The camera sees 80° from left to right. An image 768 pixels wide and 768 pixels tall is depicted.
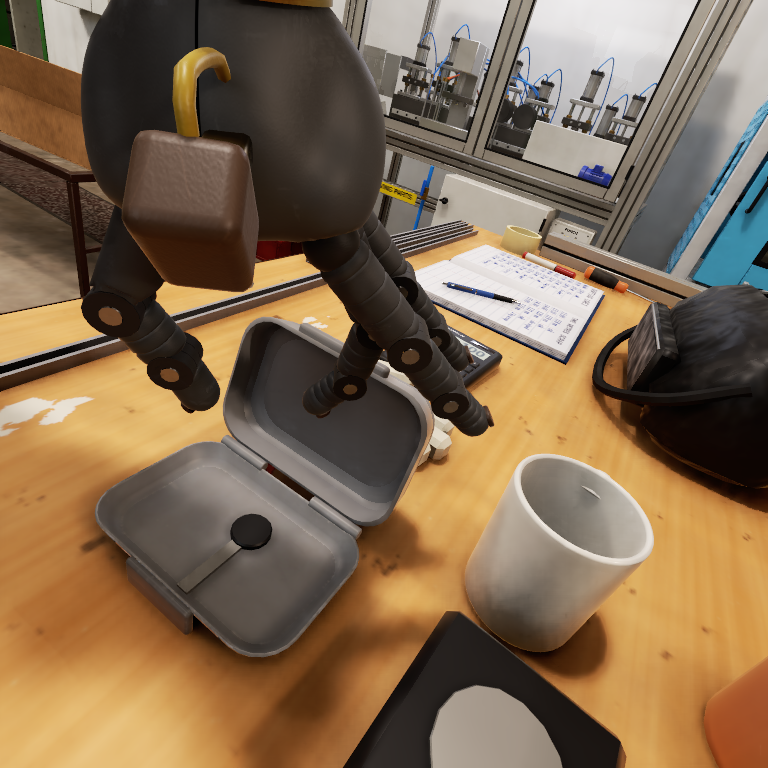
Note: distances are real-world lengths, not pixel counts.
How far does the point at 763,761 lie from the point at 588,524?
0.132 metres

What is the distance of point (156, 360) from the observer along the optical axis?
0.635 feet

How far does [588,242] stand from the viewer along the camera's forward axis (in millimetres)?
1848

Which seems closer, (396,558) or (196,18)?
(196,18)

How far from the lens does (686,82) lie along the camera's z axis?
155.0 centimetres

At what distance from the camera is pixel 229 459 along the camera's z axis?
1.091 ft

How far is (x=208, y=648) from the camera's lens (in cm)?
23.6

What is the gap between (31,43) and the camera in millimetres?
5590

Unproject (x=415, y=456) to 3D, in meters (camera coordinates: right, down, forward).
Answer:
(0.019, 0.043, 0.271)

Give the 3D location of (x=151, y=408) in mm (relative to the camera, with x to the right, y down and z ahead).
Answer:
(-190, 20, 371)

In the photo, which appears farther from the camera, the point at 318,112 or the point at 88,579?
the point at 88,579

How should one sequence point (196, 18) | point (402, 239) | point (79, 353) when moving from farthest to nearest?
point (402, 239), point (79, 353), point (196, 18)

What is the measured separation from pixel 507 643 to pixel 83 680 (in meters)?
0.227

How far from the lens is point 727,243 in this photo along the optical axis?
5.707 ft

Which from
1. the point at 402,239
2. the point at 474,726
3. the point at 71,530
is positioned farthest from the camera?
the point at 402,239

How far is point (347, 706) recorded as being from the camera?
23.0 cm

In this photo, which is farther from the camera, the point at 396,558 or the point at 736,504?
the point at 736,504

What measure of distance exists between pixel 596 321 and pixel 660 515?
0.510 m

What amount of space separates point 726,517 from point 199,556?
18.73 inches

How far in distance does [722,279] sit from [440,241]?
144.3 cm

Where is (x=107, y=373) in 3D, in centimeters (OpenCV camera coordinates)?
(-23.9, -0.9, 39.3)

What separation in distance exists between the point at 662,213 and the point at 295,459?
300.0 centimetres

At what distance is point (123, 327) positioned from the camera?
0.592ft
